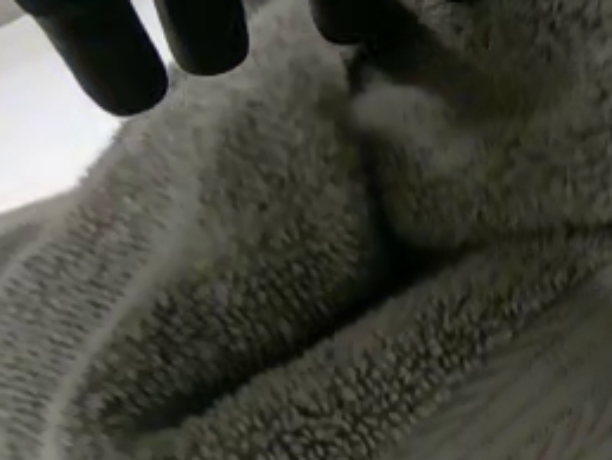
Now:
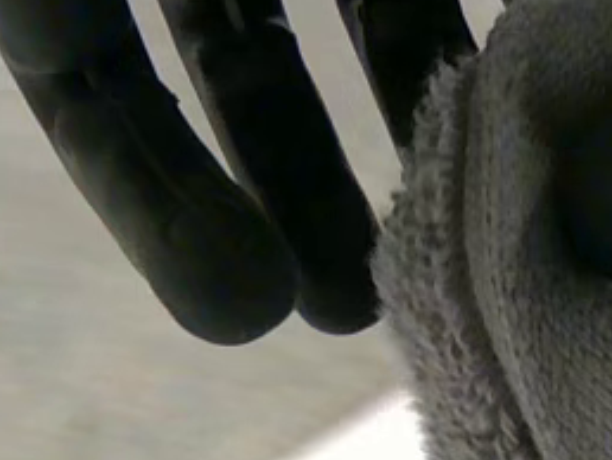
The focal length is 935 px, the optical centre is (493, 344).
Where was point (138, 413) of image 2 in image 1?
out of view
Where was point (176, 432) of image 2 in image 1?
out of view
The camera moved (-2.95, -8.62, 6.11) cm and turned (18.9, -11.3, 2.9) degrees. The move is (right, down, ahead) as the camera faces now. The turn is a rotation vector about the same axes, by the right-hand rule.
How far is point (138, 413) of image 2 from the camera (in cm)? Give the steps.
In image 1: out of view, so can't triangulate
Estimated depth ≈ 66.0 cm
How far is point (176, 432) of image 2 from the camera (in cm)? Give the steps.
In image 1: out of view, so can't triangulate
Estimated depth ≈ 67.2 cm
